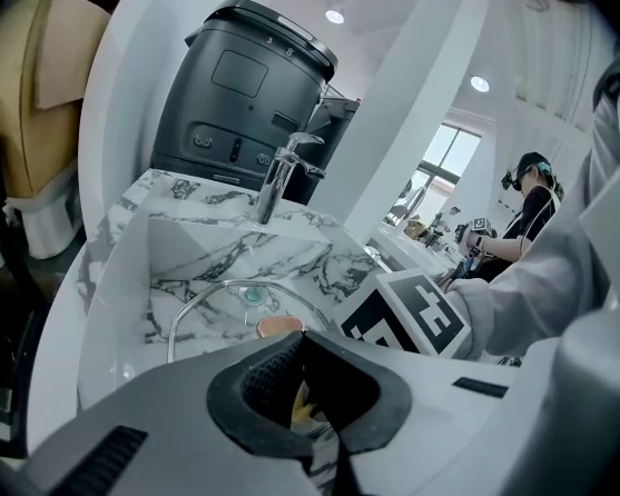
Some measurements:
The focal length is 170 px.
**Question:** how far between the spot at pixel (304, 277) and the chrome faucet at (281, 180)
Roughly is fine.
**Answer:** 0.27m

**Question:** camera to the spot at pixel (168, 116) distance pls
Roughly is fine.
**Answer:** 0.36m

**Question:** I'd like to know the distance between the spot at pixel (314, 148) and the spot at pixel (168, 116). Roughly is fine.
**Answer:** 0.78m

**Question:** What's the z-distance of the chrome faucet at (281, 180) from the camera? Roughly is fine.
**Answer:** 0.29m

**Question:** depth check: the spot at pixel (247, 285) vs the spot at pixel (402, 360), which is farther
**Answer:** the spot at pixel (247, 285)

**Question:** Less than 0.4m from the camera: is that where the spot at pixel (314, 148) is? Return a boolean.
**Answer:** false

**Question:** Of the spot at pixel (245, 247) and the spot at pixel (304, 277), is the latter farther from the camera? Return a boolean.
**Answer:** true

